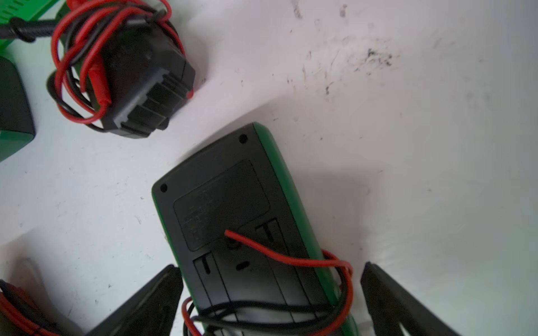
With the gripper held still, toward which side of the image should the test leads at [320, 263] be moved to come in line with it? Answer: Left.
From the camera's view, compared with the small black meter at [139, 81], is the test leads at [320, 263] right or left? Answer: Right.
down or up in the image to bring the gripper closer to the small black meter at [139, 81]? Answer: Up.
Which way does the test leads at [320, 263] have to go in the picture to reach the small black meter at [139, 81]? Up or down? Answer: Up.
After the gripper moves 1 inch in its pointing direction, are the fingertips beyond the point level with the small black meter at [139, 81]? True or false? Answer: False.
